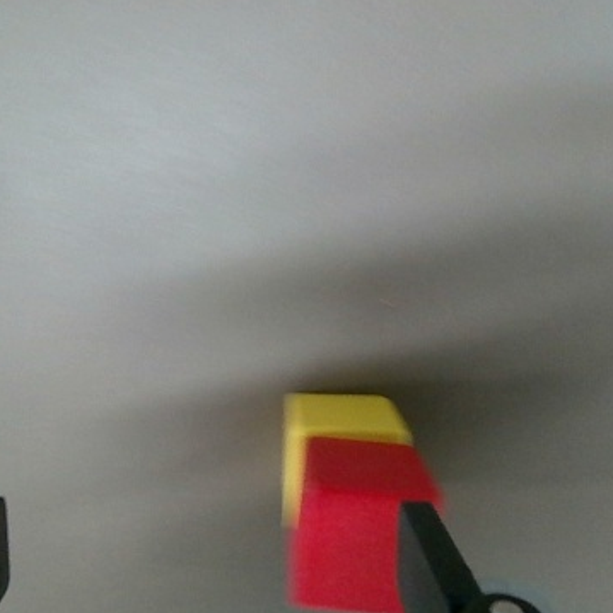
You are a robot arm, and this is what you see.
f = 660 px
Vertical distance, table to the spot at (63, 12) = 0 cm.
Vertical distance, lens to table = 32 cm.
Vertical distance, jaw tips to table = 16 cm.
